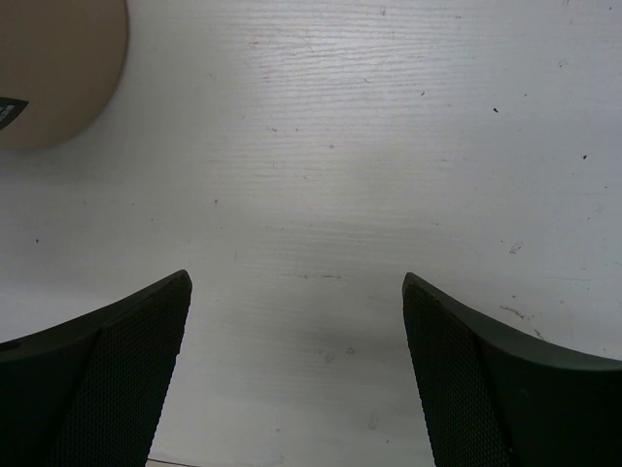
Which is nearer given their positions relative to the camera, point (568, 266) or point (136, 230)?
point (568, 266)

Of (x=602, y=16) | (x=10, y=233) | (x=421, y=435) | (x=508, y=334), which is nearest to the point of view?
(x=508, y=334)

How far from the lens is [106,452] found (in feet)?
0.298

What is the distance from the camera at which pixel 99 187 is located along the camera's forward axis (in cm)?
25.9

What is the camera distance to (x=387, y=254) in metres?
0.235

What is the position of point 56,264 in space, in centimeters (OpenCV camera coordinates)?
(-18.6, 1.8, 27.5)

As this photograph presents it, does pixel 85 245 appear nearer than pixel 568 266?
No

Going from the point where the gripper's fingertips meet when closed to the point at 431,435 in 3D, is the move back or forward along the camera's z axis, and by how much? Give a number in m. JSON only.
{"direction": "back", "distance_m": 0.037}

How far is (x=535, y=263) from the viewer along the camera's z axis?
0.727 ft

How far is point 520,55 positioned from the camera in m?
0.205

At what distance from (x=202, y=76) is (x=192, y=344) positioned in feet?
0.588

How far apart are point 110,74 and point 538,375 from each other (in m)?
0.262

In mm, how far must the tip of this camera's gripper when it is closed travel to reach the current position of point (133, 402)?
69

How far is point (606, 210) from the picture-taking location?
0.692 feet

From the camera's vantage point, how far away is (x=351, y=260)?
23.9 cm

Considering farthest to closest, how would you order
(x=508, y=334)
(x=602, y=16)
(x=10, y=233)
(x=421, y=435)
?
(x=10, y=233) > (x=421, y=435) > (x=602, y=16) > (x=508, y=334)

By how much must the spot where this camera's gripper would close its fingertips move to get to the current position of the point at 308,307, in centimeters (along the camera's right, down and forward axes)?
(0.5, 2.8, 10.0)

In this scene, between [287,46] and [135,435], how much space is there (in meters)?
0.210

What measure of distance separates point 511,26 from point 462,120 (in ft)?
0.176

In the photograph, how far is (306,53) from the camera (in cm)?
22.3

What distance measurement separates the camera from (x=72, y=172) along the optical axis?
260 millimetres

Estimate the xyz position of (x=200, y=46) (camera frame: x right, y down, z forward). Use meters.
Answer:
(-0.068, -0.119, 0.232)

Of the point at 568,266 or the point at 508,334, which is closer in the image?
the point at 508,334

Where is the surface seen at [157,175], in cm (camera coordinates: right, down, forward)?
(-10.1, -4.2, 25.1)

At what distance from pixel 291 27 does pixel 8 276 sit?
27.2cm

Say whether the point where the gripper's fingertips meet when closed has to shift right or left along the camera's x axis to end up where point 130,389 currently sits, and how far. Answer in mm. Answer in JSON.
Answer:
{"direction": "left", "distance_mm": 42}

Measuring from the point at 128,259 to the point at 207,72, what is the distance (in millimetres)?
136
